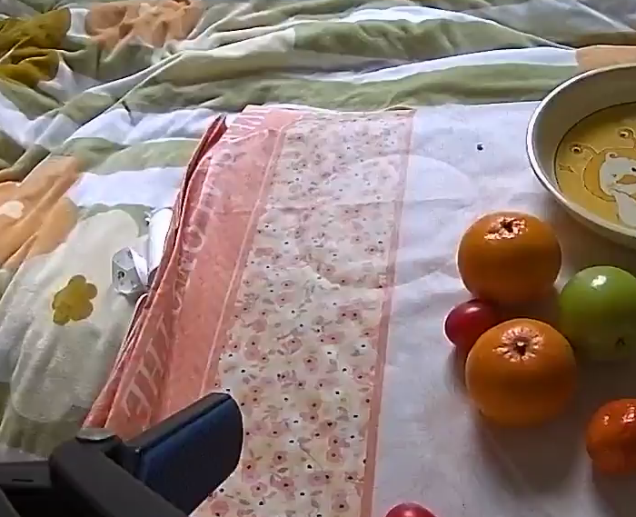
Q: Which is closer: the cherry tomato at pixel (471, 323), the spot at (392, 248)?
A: The cherry tomato at pixel (471, 323) is the nearer one.
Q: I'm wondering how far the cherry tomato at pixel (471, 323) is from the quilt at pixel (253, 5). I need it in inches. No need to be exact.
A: roughly 37 inches
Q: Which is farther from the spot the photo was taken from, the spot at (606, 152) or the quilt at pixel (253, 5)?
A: The quilt at pixel (253, 5) is farther.
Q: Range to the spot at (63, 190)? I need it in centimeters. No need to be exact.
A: The depth is 96 centimeters.
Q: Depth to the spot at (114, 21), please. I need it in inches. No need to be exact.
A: Close to 47 inches.
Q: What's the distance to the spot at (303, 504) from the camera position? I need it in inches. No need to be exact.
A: Roughly 14 inches.
